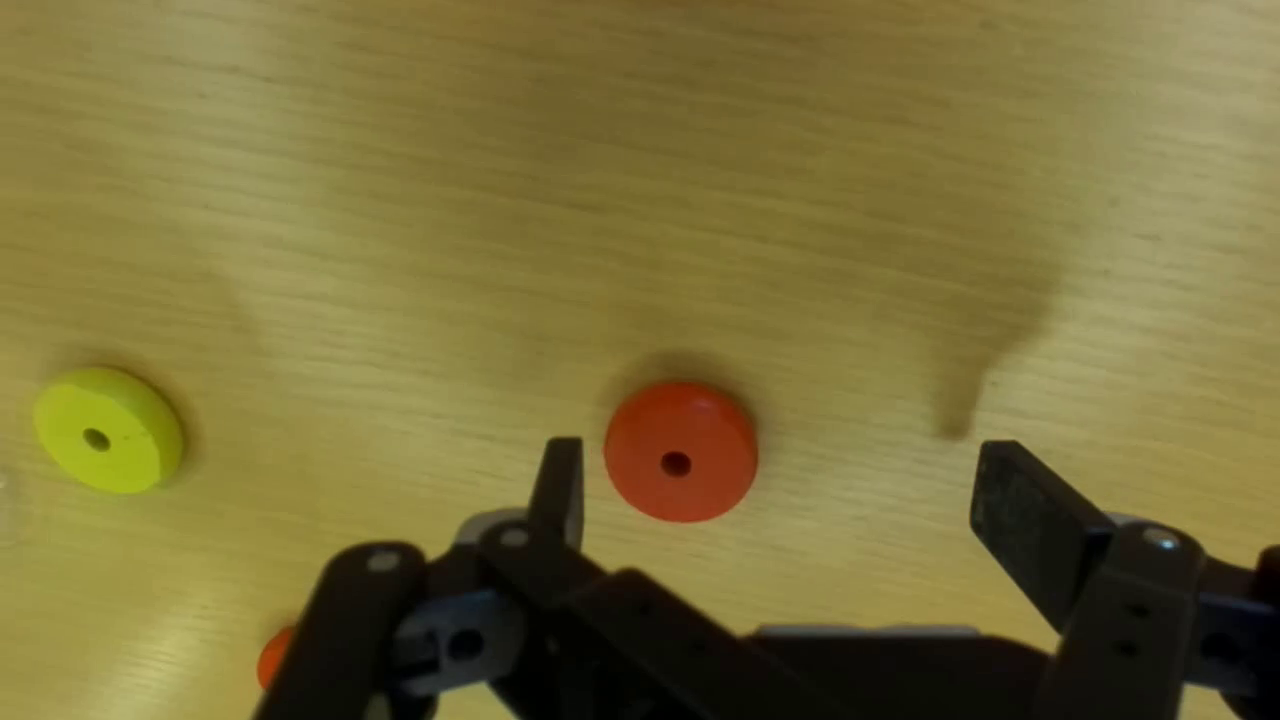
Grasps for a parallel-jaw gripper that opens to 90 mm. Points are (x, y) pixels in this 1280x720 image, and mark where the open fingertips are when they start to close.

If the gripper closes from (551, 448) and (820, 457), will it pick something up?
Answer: Yes

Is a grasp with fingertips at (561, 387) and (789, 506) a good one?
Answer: Yes

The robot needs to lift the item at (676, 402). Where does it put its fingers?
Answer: [[564, 428], [800, 466]]

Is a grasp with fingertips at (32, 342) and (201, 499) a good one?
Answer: Yes

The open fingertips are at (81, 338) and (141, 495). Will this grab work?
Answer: Yes

